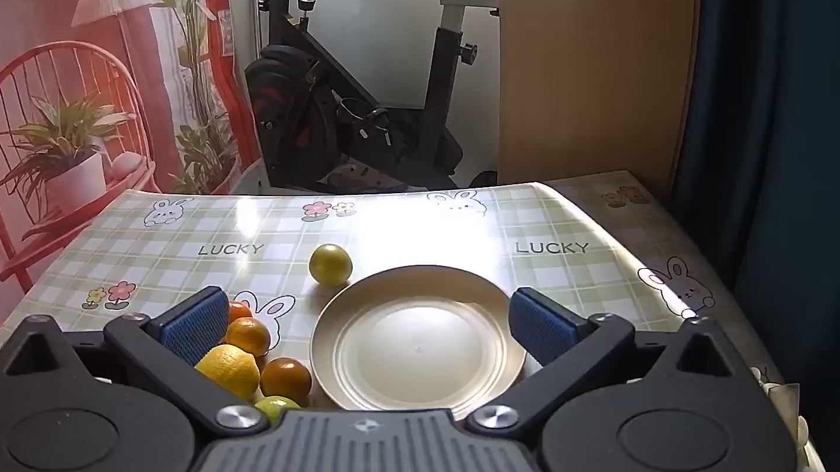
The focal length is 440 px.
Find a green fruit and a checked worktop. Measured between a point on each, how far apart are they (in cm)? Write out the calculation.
Green fruit: at (330, 264), depth ~ 46.2 cm
Checked worktop: at (429, 225), depth ~ 56.0 cm
Offset across the image ~ 12.3 cm
Depth offset = 56.0 - 46.2 = 9.8 cm
Distance = sqrt(offset across the image**2 + depth offset**2) = sqrt(12.3**2 + 9.8**2) = 15.7 cm
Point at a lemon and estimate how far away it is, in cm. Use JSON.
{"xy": [229, 370], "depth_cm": 32.7}
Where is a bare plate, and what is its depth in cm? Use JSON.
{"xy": [417, 339], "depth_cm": 39.3}
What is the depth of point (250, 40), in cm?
154.2
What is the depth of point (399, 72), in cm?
148.1
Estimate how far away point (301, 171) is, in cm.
151.1
